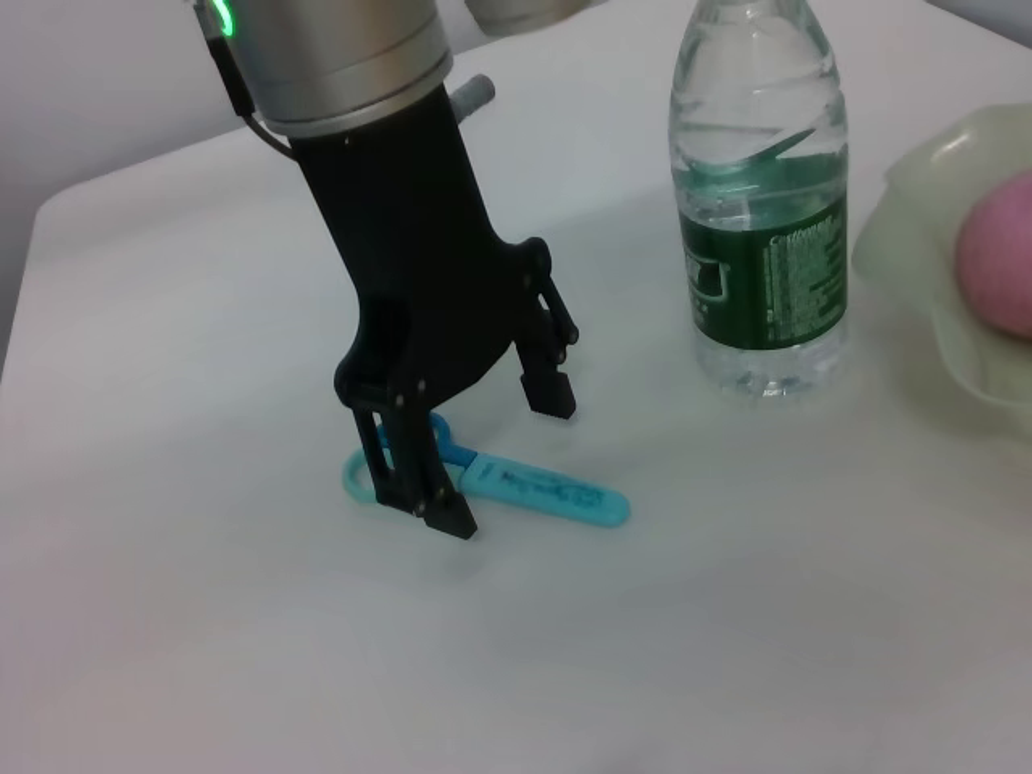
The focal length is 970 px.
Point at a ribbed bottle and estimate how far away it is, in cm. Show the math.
Pixel: (761, 200)
Edge pixels: (676, 199), (847, 199)
Size in pixels = 847 - 676 = 171 px
Actual size ≈ 5.8 cm
Distance from the camera = focal length * actual size / size in pixels = 970 * 5.8 / 171 = 32.9 cm
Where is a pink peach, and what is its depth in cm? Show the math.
Pixel: (1000, 260)
Edge pixels: (993, 189), (993, 328)
Size in pixels = 328 - 189 = 139 px
Actual size ≈ 5.1 cm
Distance from the camera = focal length * actual size / size in pixels = 970 * 5.1 / 139 = 35.6 cm
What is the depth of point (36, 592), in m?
0.39
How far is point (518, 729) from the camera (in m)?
0.30
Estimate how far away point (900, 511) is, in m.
0.33
